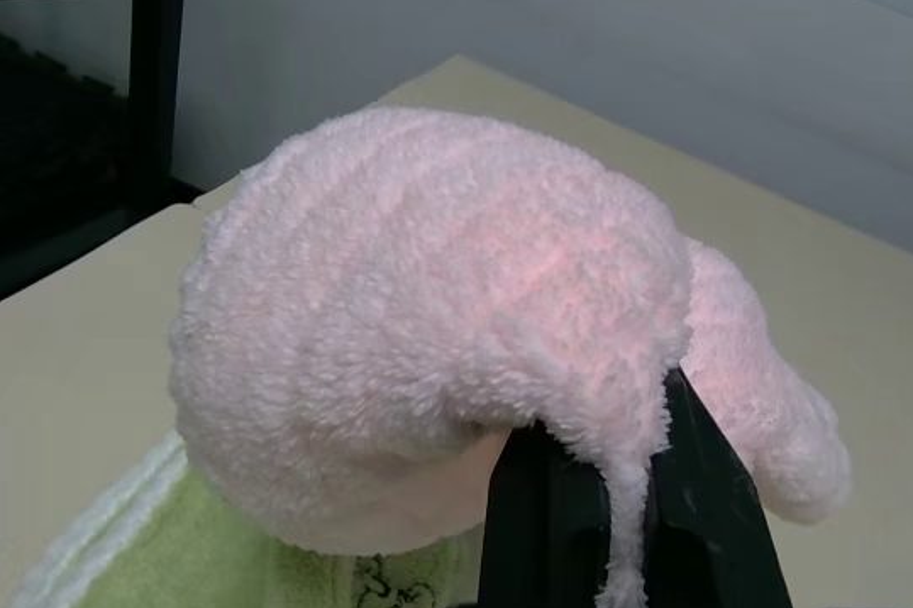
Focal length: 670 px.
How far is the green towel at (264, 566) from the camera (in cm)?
22.2
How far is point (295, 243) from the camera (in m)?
0.109
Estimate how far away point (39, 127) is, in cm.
121.1
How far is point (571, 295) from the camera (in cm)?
9.5
